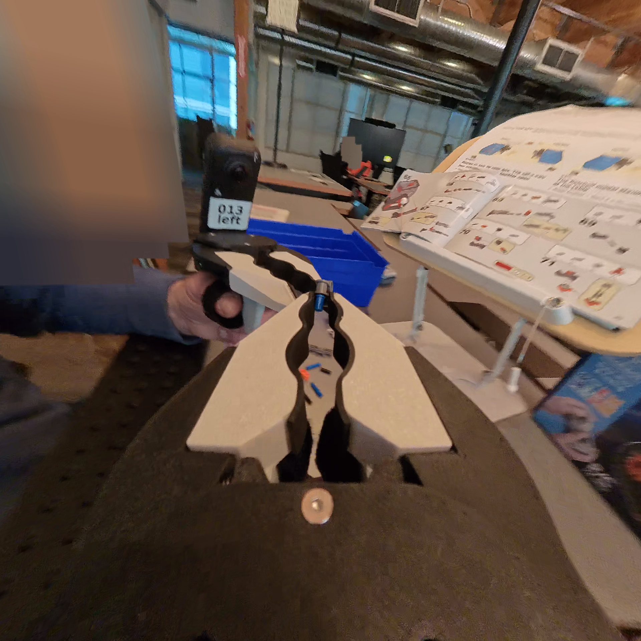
Query: what depth is the point at column 639, row 374 at
(in mm) Leave out the unit.
Result: 266
Query: Find the distance between the point at column 405, row 236 and the point at column 90, row 371. (in mm) Leave out the unit.
Result: 1526
Query: How far does the camera sit from the point at column 90, row 371 in mm? Leave out the unit.
Result: 1258
Query: what is distance of the point at column 577, row 82 to the camera
(in mm) Leave out the unit.
Result: 4245
Query: Is the point at column 158, row 283 nearer the camera than the point at column 513, row 34 is? Yes or no?
Result: Yes.
Query: For this image, determine the depth of the point at column 639, row 521. (in mm) Leave out the unit.
Result: 253
